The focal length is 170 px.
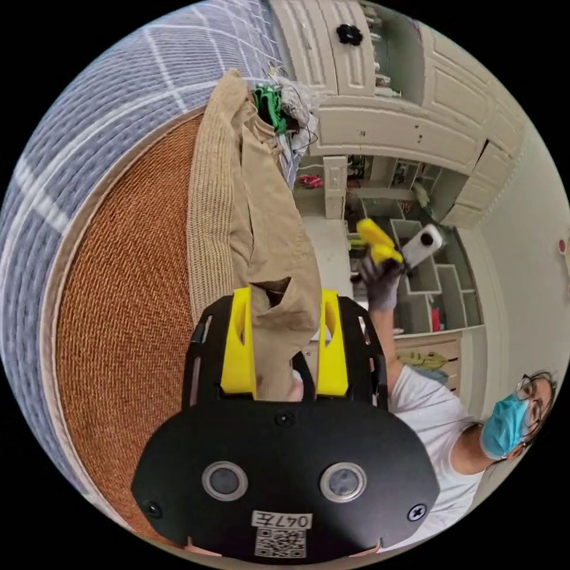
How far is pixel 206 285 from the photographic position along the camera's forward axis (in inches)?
10.26

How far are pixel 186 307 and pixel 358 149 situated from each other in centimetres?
225.1

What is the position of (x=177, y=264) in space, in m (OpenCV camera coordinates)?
(-0.165, -0.037, 0.221)

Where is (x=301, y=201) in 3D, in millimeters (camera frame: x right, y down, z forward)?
(279, -1624, 2868)

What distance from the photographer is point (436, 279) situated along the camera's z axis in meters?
2.067

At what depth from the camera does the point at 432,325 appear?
1880 mm

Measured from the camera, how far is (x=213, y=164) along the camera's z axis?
0.826 ft

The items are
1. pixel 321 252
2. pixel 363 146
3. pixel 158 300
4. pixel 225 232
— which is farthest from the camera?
pixel 321 252

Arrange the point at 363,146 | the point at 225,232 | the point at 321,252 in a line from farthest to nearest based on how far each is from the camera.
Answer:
the point at 321,252 → the point at 363,146 → the point at 225,232

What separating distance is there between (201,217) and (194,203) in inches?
1.02

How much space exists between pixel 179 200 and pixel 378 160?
3.375 meters

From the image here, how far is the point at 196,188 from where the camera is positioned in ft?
0.758

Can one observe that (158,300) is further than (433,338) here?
No

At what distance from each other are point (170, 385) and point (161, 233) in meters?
0.215

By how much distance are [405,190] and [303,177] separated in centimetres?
222.5

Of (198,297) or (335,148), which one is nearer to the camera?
(198,297)

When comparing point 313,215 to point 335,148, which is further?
point 313,215

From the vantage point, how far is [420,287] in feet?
8.060

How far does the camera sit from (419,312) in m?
2.097

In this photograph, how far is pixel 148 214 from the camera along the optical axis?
0.161 meters

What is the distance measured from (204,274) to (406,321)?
283.2 cm

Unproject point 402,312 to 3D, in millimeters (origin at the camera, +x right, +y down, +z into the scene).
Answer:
(1817, 370, 2246)

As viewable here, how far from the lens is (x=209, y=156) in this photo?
9.69 inches
